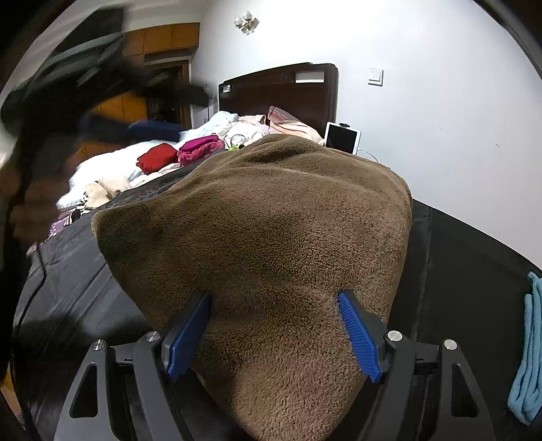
**Calculate the distance from the surface at (233,280) to the surface at (324,91). Tell me briefly.**
Just about 1.250 m.

**Calculate the distance from the surface at (162,335) to the surface at (371,362). Tell me briefly.**
Just about 0.084 m.

**Calculate the distance from the surface at (322,383) to the surface at (365,114). Tell me briefly.**
Just about 1.150 m.

**Judging by depth only, is the surface at (298,363) nearer to the viewer than the surface at (324,91)?**
Yep

**Guess how far the surface at (162,335) is from the lens. Tell me briefly.**
Close to 0.070 m.

**Camera distance of the surface at (371,362)? Tell me briefly.**
Roughly 0.065 m from the viewpoint.

**What's the camera depth reading for the surface at (365,114)? Tell me briefly.**
Estimated at 0.867 m.

